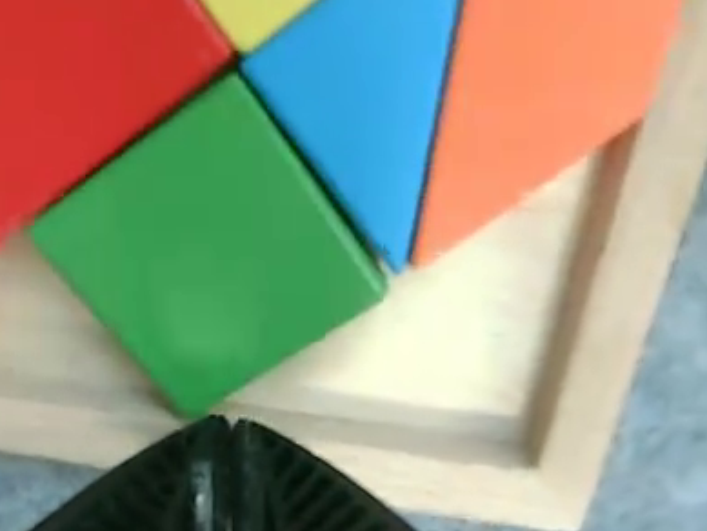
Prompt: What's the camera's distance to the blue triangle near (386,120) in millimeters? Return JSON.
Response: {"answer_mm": 103}

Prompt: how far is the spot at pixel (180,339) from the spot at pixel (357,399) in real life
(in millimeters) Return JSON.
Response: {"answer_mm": 29}

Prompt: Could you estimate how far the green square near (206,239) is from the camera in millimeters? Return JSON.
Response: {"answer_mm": 107}

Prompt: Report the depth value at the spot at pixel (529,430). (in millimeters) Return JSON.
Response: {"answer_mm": 125}

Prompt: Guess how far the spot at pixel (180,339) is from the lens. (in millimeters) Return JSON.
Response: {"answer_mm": 111}

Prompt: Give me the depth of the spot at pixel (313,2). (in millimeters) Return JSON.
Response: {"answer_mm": 98}

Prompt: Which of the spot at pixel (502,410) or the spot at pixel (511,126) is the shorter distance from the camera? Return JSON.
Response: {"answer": "spot at pixel (511,126)"}

